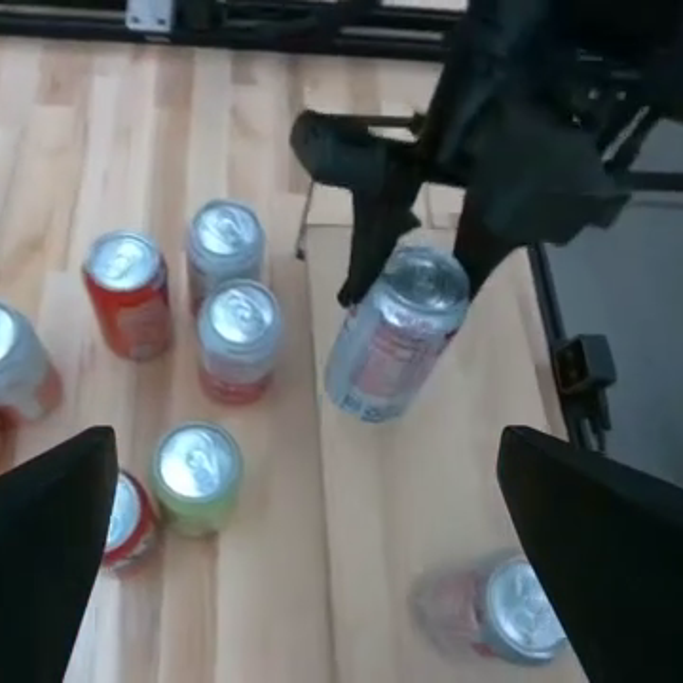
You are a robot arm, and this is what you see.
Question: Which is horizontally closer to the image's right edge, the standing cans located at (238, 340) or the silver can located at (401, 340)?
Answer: The silver can

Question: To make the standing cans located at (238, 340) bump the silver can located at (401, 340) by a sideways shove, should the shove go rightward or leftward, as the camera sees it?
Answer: Rightward

